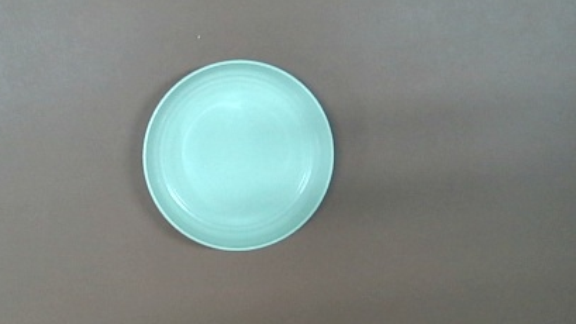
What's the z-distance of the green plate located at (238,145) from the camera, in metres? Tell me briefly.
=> The estimated depth of the green plate located at (238,145) from the camera is 0.532 m.
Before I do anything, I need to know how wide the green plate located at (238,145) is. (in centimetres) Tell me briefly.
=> The green plate located at (238,145) is approximately 17.9 cm in width.
